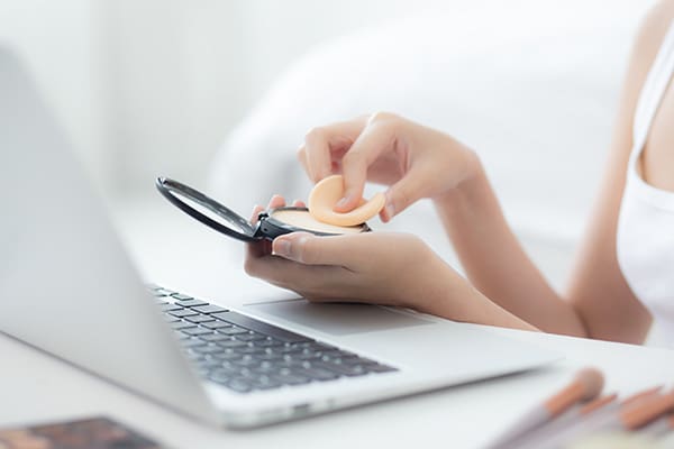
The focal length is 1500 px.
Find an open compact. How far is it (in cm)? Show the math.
Location: (240, 225)
Endpoints: (157, 189), (366, 231)
Span in pixels = sqrt((366 - 157)**2 + (231 - 189)**2) = 213 px
Actual span ~ 12.7 cm
Depth = focal length * actual span / span in pixels = 1500 * 12.7 / 213 = 89.4 cm
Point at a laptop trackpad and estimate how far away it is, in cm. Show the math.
Location: (339, 317)
Endpoints: (245, 305), (431, 323)
Span in pixels = sqrt((431 - 245)**2 + (323 - 305)**2) = 187 px
Actual span ~ 10.9 cm
Depth = focal length * actual span / span in pixels = 1500 * 10.9 / 187 = 87.4 cm
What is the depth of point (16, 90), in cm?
67.1
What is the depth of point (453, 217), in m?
1.13
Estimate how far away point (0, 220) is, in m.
0.75
